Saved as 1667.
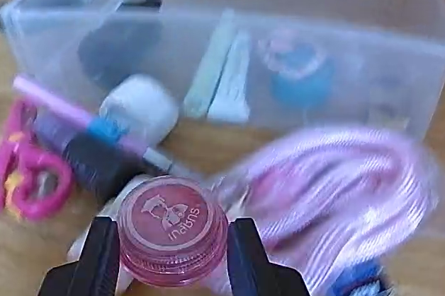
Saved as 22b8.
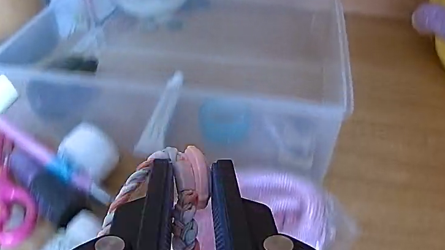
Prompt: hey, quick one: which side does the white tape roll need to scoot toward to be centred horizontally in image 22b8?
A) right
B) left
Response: A

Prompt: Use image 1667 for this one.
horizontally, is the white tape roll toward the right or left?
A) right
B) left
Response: B

